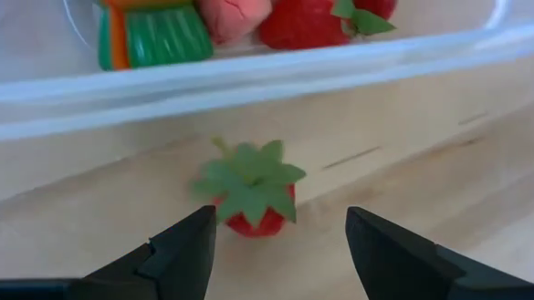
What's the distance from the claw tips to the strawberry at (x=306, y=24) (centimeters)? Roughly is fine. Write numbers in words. seven centimetres
